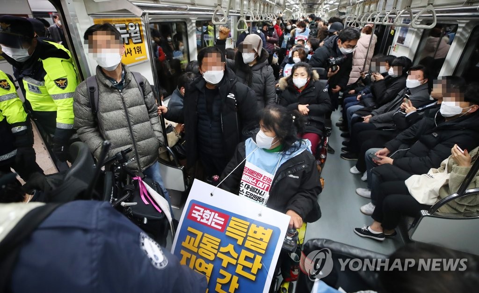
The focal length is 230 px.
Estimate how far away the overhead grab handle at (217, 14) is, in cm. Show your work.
Opposite edges: (219, 4), (219, 25)
True size ≈ 29.0 cm
Size in pixels = 25 - 4 = 21 px
Distance from the camera = focal length * true size / size in pixels = 230 * 29.0 / 21 = 317.6 cm
